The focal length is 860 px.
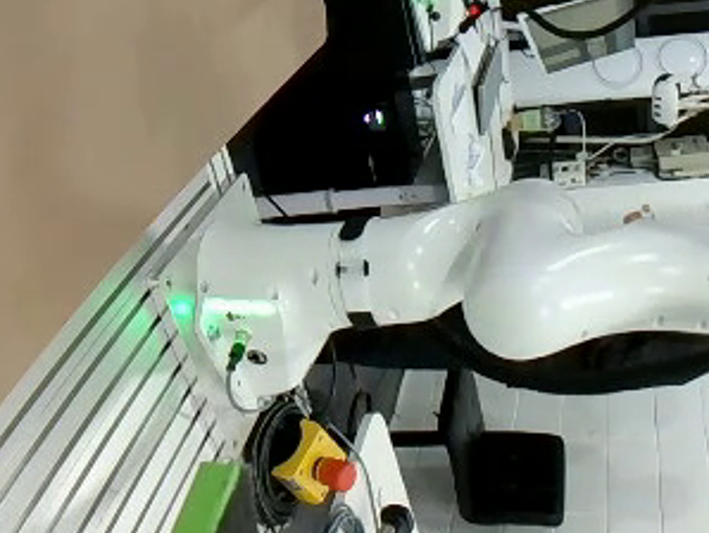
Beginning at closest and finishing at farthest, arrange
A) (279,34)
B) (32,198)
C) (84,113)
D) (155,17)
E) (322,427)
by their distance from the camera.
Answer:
(32,198)
(84,113)
(155,17)
(279,34)
(322,427)

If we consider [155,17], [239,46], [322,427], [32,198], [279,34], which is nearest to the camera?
[32,198]

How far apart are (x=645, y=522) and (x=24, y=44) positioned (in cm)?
278.0

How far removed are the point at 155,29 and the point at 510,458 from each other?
2.59 m

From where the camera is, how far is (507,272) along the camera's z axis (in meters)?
0.74

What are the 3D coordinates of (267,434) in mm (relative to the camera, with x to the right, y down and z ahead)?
(-103, 193, 985)

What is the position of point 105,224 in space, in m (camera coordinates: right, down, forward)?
(-0.159, -0.025, 0.533)

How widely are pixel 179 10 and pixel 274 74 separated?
6.77 inches

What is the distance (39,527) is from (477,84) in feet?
6.07

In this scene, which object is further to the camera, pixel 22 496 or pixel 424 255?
pixel 424 255

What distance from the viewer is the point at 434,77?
1.89 meters

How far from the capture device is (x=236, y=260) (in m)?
0.88

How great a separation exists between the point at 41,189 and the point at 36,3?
0.359 feet

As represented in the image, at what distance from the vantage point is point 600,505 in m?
2.89

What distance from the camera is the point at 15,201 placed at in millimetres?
453

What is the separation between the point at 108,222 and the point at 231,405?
39.9cm

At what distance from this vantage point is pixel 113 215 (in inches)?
21.24

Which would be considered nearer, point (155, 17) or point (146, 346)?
point (155, 17)

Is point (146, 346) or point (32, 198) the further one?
point (146, 346)

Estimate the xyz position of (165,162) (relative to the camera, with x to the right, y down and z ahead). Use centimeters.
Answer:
(-13.7, -7.2, 60.5)

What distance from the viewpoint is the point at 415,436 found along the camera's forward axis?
9.960 feet

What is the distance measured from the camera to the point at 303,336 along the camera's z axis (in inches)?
35.07

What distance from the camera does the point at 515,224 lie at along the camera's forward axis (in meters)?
0.78
